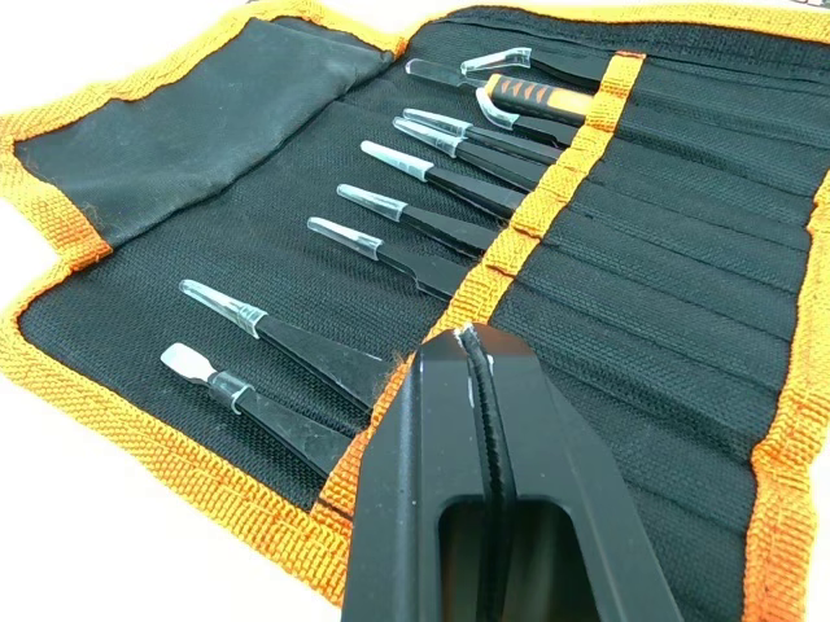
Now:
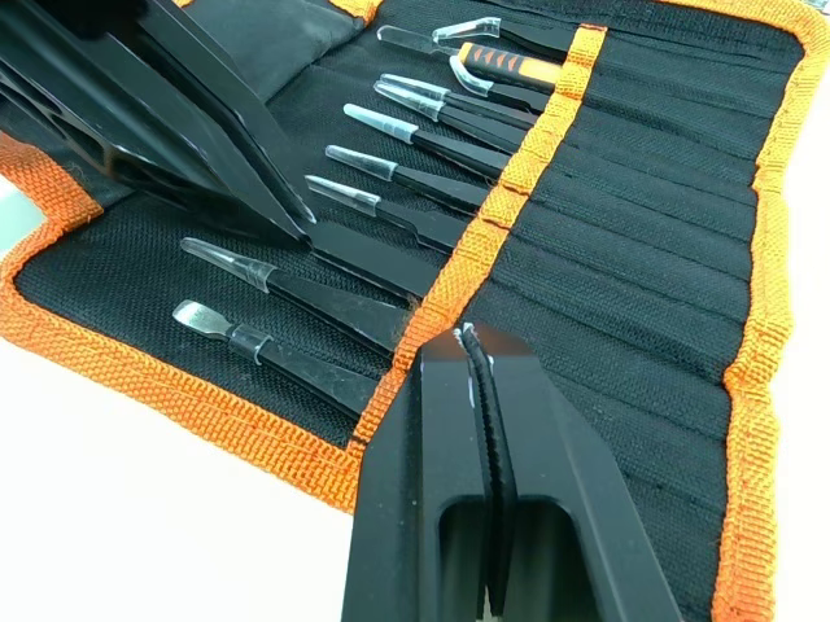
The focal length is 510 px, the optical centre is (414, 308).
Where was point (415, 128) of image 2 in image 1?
[430, 166]
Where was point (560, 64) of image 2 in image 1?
[593, 94]
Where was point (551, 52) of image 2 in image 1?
[584, 82]
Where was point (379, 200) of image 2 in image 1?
[381, 243]
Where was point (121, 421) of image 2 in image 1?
[97, 466]
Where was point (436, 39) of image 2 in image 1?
[464, 71]
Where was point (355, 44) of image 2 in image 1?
[383, 78]
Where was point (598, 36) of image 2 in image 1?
[635, 64]
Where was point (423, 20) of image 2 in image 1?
[454, 51]
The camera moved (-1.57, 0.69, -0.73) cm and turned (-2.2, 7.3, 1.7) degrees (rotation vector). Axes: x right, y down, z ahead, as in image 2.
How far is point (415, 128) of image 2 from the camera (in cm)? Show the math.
Same point in image 1: (430, 166)
Lens distortion: small
With the camera's turn undone = (430, 166) rotated by (2.2, -7.3, -1.7) degrees = (360, 144)
Disparity in x = 360 - 415 = -55 px
Pixels from centre = 360 - 414 = -54 px
Depth = (focal length × move right - pixels from centre × move ahead) / disparity = (510 × (-1.57) - (-54) × (-0.73)) / (-55) = (-800.7 - 39.42) / (-55) = -840.12 / (-55) = 15.3 cm
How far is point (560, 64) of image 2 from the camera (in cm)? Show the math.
Same point in image 1: (593, 94)
Lens distortion: small
With the camera's turn undone = (593, 94) rotated by (2.2, -7.3, -1.7) degrees = (519, 74)
Disparity in x = 519 - 560 = -41 px
Pixels from centre = 519 - 414 = 105 px
Depth = (focal length × move right - pixels from centre × move ahead) / disparity = (510 × (-1.57) - 105 × (-0.73)) / (-41) = (-800.7 - (-76.65)) / (-41) = -724.05 / (-41) = 17.7 cm
